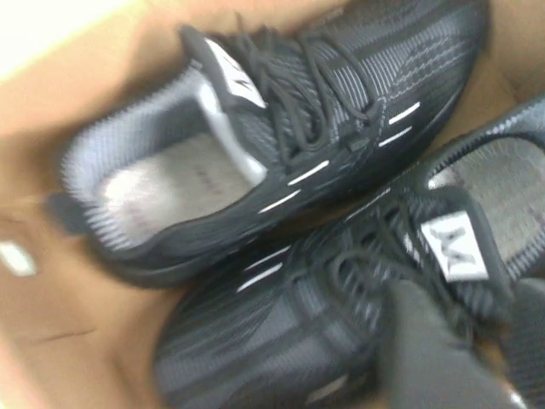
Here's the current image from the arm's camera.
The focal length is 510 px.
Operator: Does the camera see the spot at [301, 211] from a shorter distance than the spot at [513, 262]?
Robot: No.
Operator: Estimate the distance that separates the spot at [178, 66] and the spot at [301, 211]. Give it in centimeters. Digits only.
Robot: 10.3
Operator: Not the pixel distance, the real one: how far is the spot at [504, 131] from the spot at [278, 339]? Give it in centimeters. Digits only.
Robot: 14.7
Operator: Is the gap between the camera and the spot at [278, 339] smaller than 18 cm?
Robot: No.
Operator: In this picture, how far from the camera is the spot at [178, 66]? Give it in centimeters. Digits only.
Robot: 25.7
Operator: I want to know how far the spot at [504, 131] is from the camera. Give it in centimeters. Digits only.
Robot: 24.5
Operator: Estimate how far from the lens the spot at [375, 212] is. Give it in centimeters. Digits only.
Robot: 25.2
